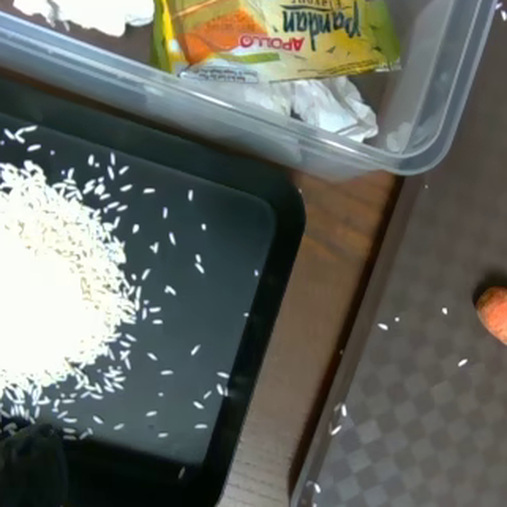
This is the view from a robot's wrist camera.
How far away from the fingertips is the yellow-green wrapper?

22 cm

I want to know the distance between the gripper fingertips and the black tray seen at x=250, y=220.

21 cm

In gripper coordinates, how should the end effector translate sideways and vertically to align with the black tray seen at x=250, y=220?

2 cm left; 3 cm down

